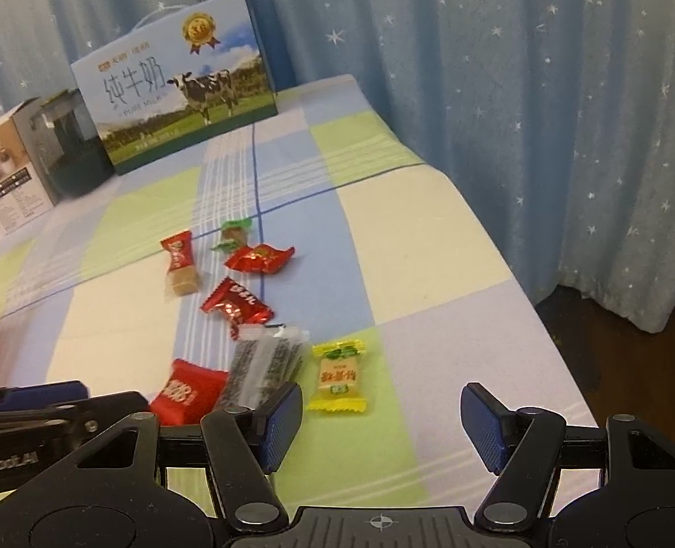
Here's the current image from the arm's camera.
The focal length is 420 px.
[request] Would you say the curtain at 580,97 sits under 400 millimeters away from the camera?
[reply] nope
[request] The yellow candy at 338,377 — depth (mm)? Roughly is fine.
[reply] ~231 millimeters
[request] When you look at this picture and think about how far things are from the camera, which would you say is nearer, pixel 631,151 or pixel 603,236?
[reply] pixel 631,151
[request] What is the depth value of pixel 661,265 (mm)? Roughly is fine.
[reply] ~839 millimeters
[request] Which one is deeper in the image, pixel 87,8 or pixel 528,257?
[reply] pixel 528,257
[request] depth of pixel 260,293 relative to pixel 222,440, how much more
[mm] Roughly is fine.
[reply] ~236 millimeters
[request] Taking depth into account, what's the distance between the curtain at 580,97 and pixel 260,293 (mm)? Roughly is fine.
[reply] ~804 millimeters
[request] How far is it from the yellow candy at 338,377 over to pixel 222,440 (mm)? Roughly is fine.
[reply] ~154 millimeters
